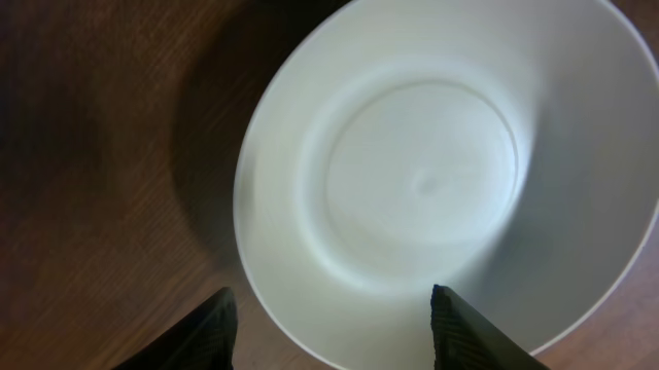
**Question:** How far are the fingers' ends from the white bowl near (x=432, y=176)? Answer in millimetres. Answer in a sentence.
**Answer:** The distance from the fingertips to the white bowl near (x=432, y=176) is 128 millimetres.

